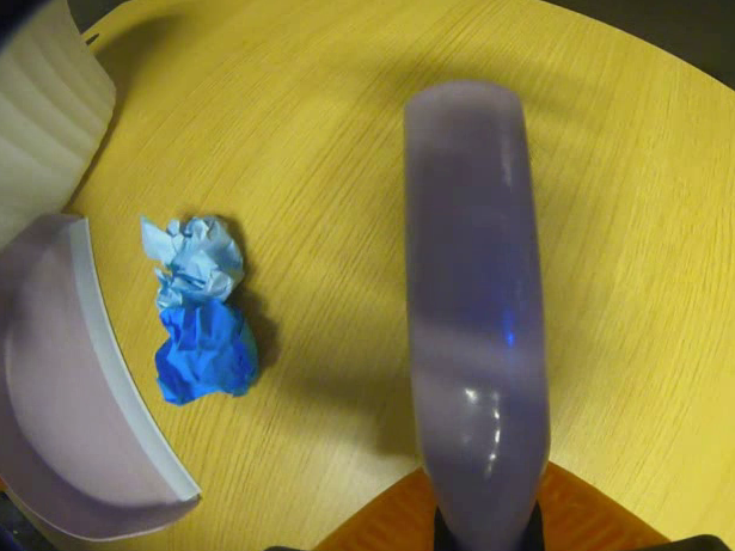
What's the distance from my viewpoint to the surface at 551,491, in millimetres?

approx. 85 millimetres

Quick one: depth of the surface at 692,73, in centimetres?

approx. 15.4 centimetres

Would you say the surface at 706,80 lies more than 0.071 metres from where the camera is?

yes

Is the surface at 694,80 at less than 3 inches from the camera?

no

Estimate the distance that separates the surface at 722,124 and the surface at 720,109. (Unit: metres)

approx. 0.017 metres

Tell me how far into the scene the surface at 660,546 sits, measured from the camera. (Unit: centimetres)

approx. 4.2 centimetres

